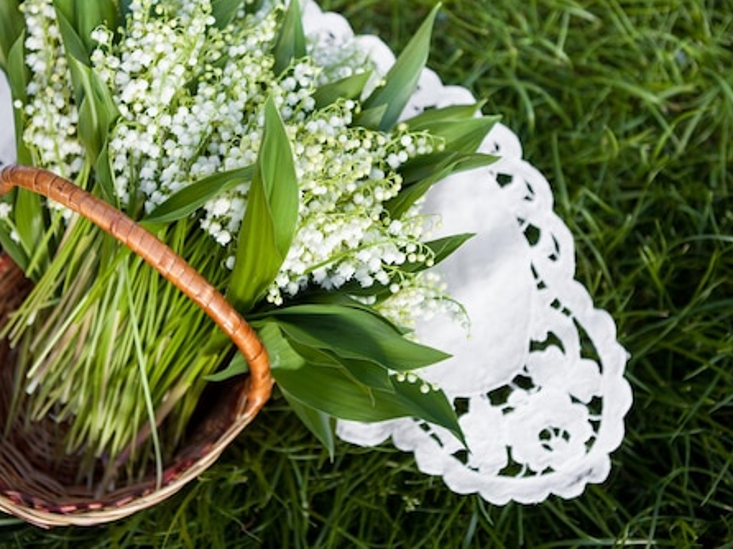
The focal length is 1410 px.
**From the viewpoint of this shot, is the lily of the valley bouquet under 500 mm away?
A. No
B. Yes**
A

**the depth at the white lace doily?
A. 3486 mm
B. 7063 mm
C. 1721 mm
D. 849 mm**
D

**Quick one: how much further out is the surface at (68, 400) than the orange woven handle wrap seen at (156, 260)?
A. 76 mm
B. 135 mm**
B

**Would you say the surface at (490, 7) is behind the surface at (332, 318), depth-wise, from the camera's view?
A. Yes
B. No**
A

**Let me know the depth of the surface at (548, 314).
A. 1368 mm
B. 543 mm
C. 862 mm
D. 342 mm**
C

